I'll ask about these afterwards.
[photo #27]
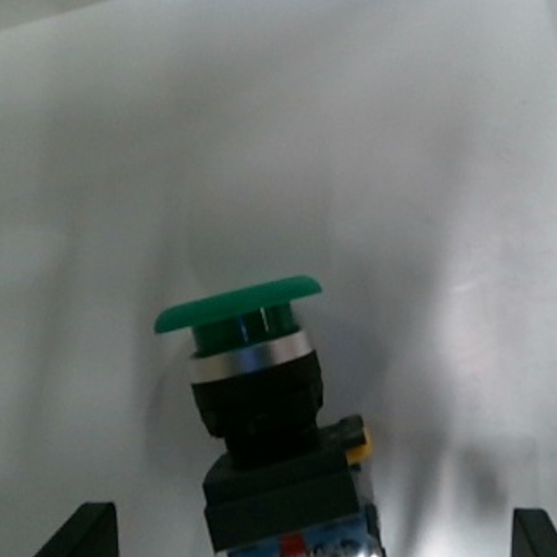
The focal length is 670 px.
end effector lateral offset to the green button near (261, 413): 1.2 cm left.
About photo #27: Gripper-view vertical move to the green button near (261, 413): Up.
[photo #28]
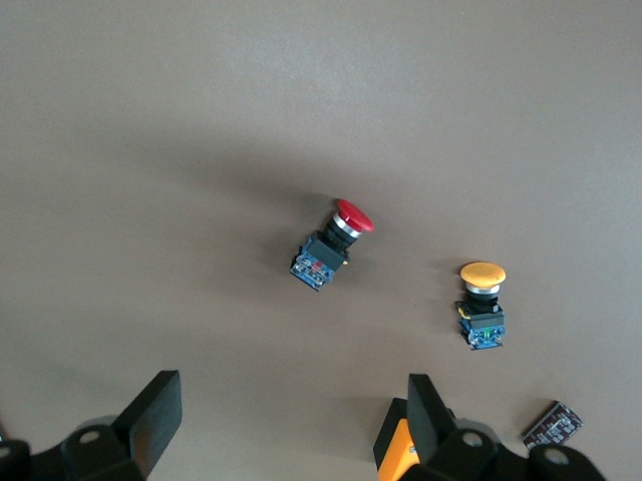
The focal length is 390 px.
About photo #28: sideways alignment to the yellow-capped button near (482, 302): 16.2 cm right.
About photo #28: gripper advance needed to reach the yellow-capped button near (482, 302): 19.7 cm.
